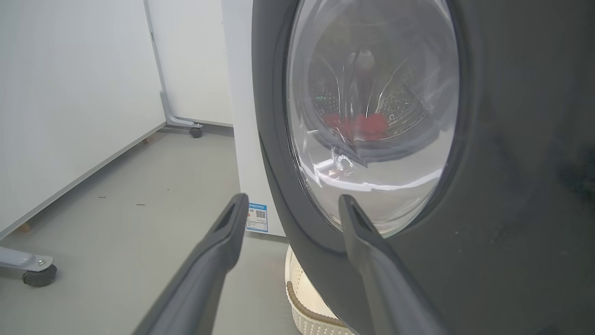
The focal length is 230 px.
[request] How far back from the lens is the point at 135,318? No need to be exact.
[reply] about 40 centimetres
